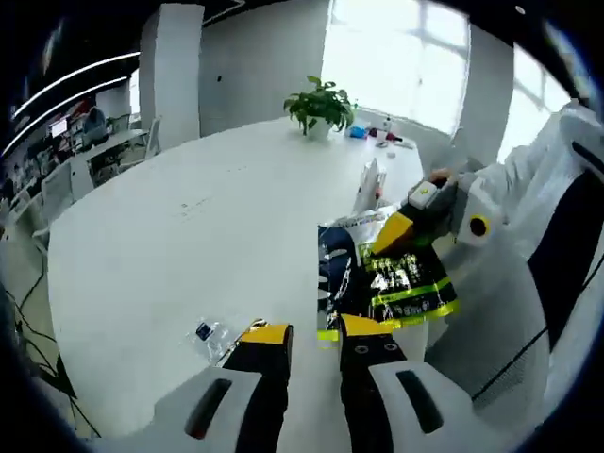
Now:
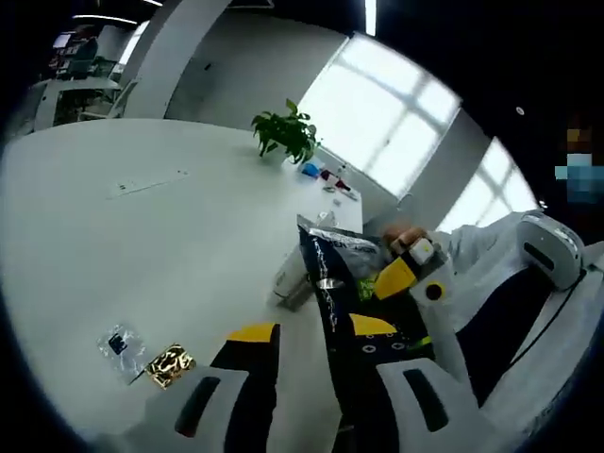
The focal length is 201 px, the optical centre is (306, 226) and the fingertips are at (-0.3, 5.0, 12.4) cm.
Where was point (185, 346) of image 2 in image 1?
[267, 319]
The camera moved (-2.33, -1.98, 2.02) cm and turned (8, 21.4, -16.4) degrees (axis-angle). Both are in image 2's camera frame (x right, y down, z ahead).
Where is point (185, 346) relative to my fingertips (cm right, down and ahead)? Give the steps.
Match in image 1: (267, 319)
Lens distortion: too large to triangulate
Depth ≈ 18.2 cm
Right of the camera ≈ -15.2 cm
Down from the camera ≈ 15.1 cm
From the fingertips = (right, down, depth) − fingertips = (-15.2, 15.1, 18.2) − (-0.3, 5.0, 12.4) = (-14.9, 10.1, 5.8) cm
Is that point where the fingertips would close? no
